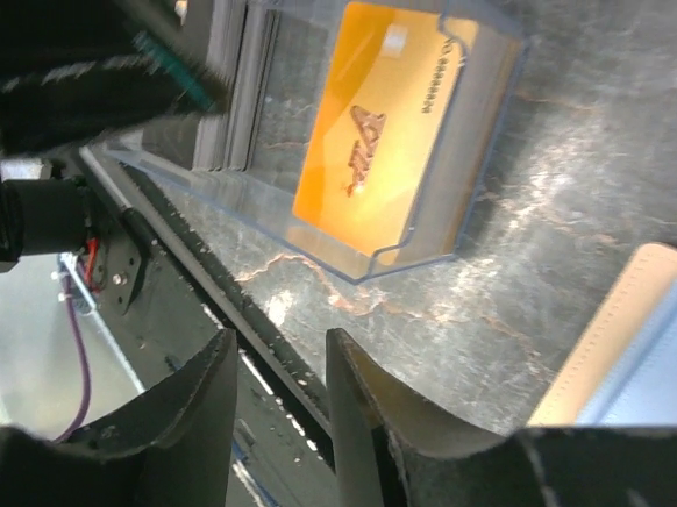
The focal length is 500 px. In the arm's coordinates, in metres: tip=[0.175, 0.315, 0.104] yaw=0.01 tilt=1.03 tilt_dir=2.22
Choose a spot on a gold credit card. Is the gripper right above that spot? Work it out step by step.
Gold credit card: pixel (392, 76)
Spot straight below the gripper: (440, 299)
Error right in the picture ≈ 0.000 m
Error up in the picture ≈ 0.085 m
Picture right, in the arm's axes = (cos(yaw), sin(yaw)) = (cos(0.01), sin(0.01)) = (1.000, 0.010)
Picture up, in the arm's axes = (-sin(yaw), cos(yaw)) = (-0.010, 1.000)
Move = error right × picture right + error up × picture up = 0.000 × (1.000, 0.010) + 0.085 × (-0.010, 1.000) = (-0.001, 0.085) m
Goal = tip + move = (0.175, 0.315) + (-0.001, 0.085) = (0.174, 0.400) m
Length of the move = √((-0.001)² + 0.085²) = 0.085 m
Lined up (within 0.02 m)? 0.085 ≥ 0.02, so no
